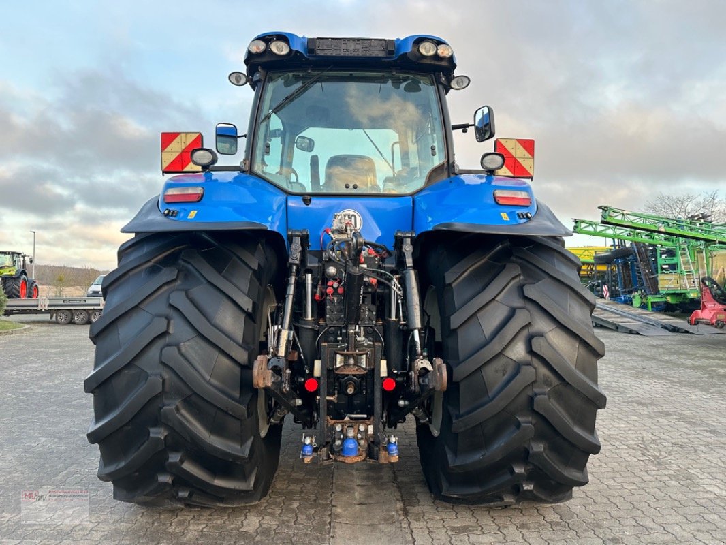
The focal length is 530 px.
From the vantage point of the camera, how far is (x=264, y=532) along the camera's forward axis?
2.65 m

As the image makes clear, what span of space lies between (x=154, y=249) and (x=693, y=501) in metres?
3.41

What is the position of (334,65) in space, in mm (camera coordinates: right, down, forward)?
(-185, -1322, 3357)

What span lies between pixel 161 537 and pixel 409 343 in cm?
156

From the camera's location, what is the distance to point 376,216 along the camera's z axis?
2994mm

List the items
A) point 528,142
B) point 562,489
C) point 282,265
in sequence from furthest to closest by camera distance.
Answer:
point 528,142 > point 282,265 > point 562,489

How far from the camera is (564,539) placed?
261 cm

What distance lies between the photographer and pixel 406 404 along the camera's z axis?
2725 mm

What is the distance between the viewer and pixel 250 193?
2717mm

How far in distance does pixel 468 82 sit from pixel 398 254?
1490mm

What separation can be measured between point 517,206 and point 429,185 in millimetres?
773

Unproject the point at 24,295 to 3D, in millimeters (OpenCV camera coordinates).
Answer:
(-14760, 996, 22984)

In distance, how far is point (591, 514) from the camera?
115 inches

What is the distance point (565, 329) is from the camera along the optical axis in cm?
246

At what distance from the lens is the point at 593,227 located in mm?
20500

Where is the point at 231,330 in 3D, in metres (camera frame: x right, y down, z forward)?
(-0.61, 0.27, 2.44)

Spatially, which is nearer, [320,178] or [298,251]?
[298,251]

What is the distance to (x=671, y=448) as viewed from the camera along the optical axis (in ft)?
14.0

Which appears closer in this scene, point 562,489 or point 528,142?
point 562,489

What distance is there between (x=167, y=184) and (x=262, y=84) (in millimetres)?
1120

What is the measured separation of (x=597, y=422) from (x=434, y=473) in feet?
9.65

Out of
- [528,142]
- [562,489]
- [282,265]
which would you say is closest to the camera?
[562,489]

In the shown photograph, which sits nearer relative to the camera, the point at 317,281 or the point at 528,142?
the point at 317,281
